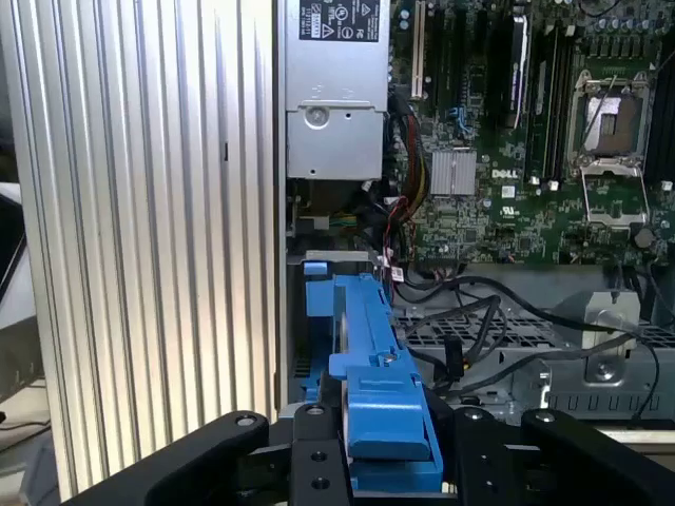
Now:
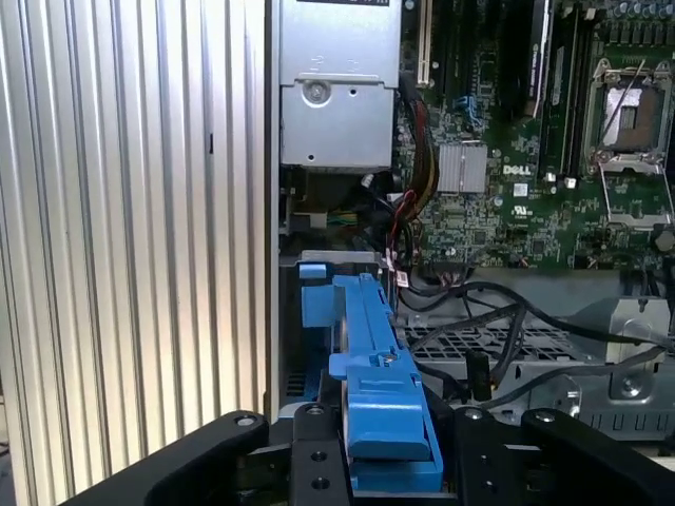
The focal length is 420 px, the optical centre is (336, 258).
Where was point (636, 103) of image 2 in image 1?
[615, 111]
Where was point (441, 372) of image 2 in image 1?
[432, 358]
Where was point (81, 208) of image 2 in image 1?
[111, 211]
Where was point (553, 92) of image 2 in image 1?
[536, 102]
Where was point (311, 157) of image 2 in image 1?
[313, 171]
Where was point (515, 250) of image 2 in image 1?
[503, 247]
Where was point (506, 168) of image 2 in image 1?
[495, 172]
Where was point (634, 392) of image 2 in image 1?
[607, 376]
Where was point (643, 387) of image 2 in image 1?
[616, 371]
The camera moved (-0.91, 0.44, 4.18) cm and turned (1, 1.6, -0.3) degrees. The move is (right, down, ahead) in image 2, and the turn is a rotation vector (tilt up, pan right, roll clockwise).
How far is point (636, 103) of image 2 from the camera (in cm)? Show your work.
Same point in image 1: (615, 111)
Lens distortion: small
Without the rotation = (615, 111) rotated by (-1, -1.6, 0.3) degrees = (598, 123)
Disparity in x = 598 - 636 = -38 px
Pixels from centre = 598 - 336 = 262 px
Depth = (focal length * move right - pixels from centre * move ahead) / disparity = (420 * (-0.91) - 262 * 4.18) / (-38) = (-382.2 - 1095.16) / (-38) = -1477.36 / (-38) = 38.9 cm
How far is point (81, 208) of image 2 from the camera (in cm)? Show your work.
Same point in image 1: (111, 211)
Lens distortion: small
Without the rotation = (111, 211) rotated by (-1, -1.6, 0.3) degrees = (96, 217)
Disparity in x = 96 - 81 = 15 px
Pixels from centre = 96 - 336 = -240 px
Depth = (focal length * move right - pixels from centre * move ahead) / disparity = (420 * (-0.91) - (-240) * 4.18) / 15 = (-382.2 - (-1003.2)) / 15 = 621 / 15 = 41.4 cm
